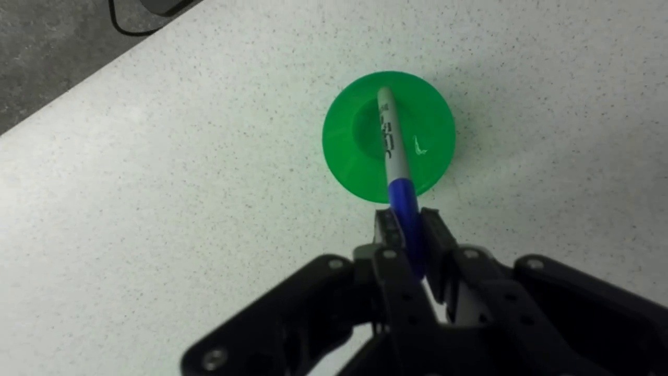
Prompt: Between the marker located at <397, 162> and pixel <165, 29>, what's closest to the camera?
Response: The nearer one is the marker located at <397, 162>.

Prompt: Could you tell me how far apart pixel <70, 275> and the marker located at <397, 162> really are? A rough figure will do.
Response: My estimate is 35 centimetres.

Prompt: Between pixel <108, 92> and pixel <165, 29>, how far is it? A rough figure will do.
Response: 7 centimetres

